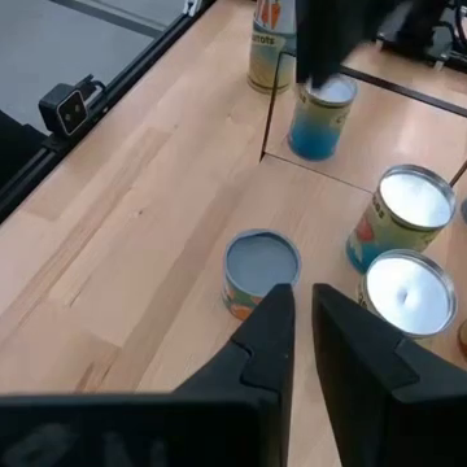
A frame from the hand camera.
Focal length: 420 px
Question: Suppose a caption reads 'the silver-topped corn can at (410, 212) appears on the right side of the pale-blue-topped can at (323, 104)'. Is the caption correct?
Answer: yes

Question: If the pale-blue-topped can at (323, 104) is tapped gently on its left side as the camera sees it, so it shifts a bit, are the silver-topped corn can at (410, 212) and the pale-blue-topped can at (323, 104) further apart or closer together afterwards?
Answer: closer together

